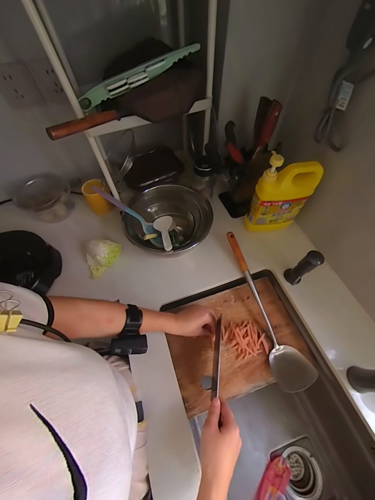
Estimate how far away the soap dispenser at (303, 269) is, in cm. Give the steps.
Edge pixels: (286, 281), (321, 253)
Actual size: about 11.3 cm
Apparent size = sqrt((321 - 286)^2 + (281 - 253)^2) = 45 px
Focal length: about 200 px
Distance from the camera = focal length * actual size / apparent size = 200 * 11.3 / 45 = 50.2 cm
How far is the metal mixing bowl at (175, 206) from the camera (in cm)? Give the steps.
Edge pixels: (121, 220), (213, 220)
Actual size: about 27.7 cm
Apparent size = 213 - 121 = 92 px
Distance from the camera = focal length * actual size / apparent size = 200 * 27.7 / 92 = 60.2 cm
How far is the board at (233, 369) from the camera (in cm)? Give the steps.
Edge pixels: (173, 366), (290, 315)
Actual size: about 34.2 cm
Apparent size = sqrt((290 - 173)^2 + (366 - 315)^2) = 128 px
Distance from the camera = focal length * actual size / apparent size = 200 * 34.2 / 128 = 53.4 cm
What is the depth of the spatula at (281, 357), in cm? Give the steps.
Edge pixels: (227, 233), (316, 381)
Actual size: about 45.9 cm
Apparent size = sqrt((316 - 227)^2 + (381 - 233)^2) = 173 px
Distance from the camera = focal length * actual size / apparent size = 200 * 45.9 / 173 = 53.1 cm
